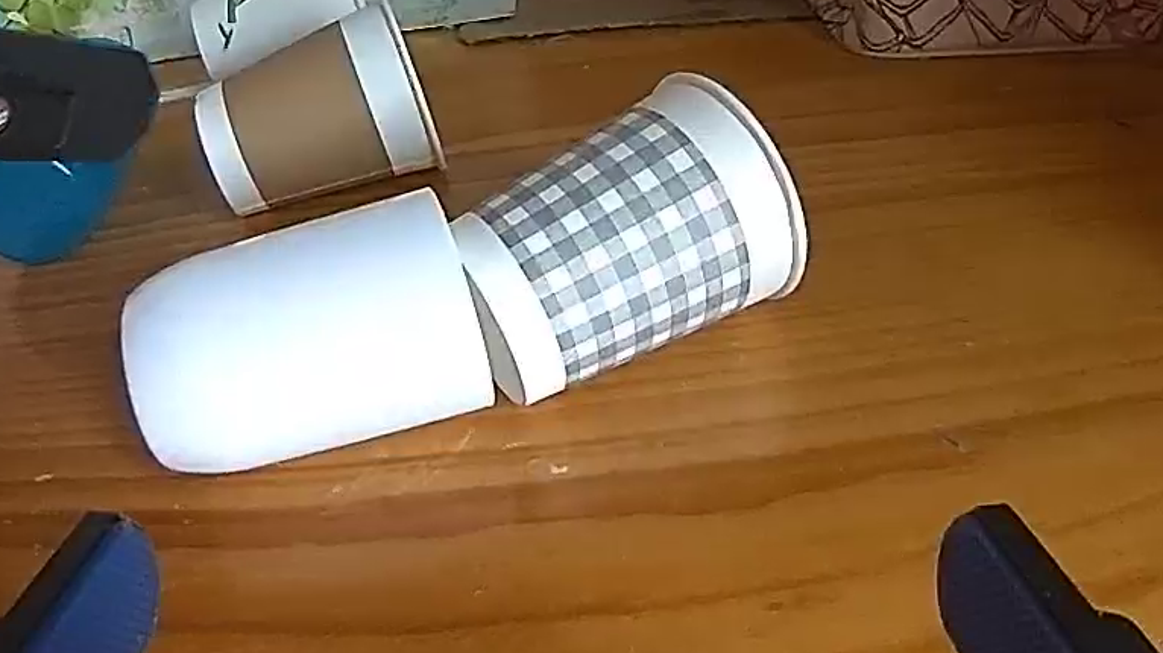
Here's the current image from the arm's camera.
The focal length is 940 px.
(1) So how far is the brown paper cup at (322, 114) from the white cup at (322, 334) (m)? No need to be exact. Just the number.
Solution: 0.13
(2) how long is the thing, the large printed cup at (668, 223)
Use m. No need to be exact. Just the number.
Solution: 0.09
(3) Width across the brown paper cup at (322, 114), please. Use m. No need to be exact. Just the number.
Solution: 0.06
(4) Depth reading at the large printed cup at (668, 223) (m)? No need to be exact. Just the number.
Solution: 0.23
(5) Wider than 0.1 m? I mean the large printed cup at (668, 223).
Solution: nope
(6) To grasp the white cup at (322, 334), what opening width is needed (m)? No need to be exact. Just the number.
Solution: 0.06
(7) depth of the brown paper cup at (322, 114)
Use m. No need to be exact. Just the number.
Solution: 0.33
